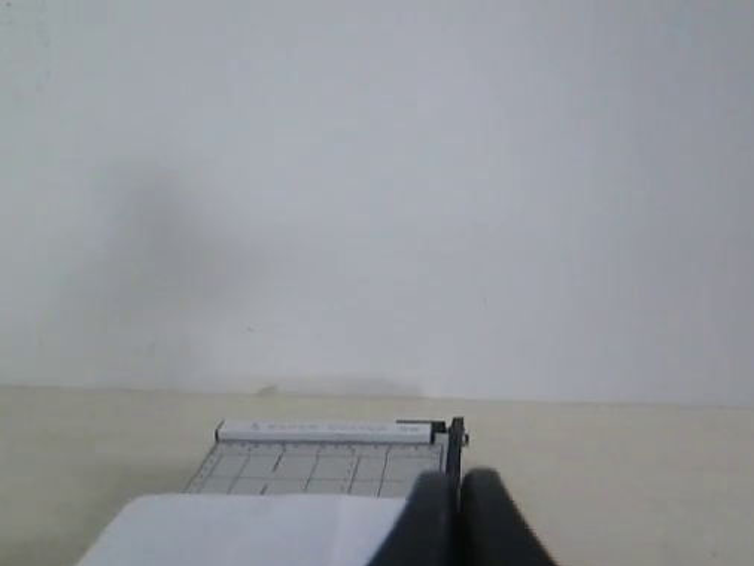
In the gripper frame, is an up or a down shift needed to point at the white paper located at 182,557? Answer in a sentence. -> To aim directly at the white paper located at 182,557, the end effector must shift, in its own frame, down.
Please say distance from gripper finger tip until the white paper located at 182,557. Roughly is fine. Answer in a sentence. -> The straight-line distance between the gripper tips and the white paper located at 182,557 is 365 mm.
